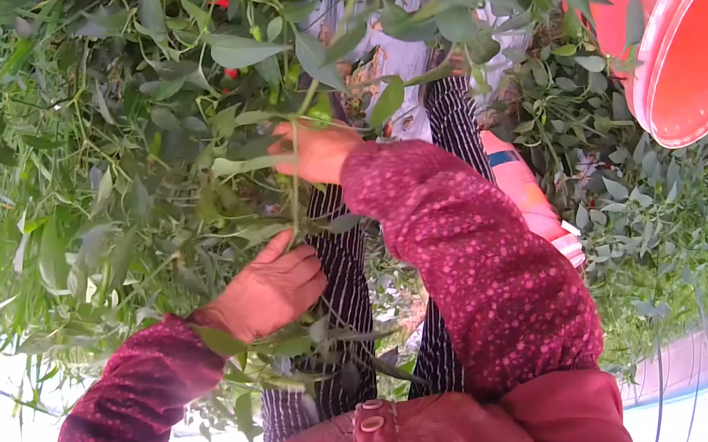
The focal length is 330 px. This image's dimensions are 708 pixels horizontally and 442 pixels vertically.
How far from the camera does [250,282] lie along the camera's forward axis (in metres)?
0.31

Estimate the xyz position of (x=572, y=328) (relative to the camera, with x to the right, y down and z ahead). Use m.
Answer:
(0.141, 0.069, 0.165)

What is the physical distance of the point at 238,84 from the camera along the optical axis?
14.65 inches

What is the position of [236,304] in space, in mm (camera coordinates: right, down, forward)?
(-119, 88, 312)

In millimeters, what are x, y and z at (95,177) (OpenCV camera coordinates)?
(-287, -46, 279)

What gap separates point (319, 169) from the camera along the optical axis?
316mm

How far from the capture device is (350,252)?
0.51m

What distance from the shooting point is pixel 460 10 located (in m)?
0.15

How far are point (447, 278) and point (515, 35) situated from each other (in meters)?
0.57

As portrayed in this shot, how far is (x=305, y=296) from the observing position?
1.063 ft

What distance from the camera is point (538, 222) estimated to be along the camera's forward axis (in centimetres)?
58.9

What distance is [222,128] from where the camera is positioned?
13.43 inches

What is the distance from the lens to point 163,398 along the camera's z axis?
23.6cm
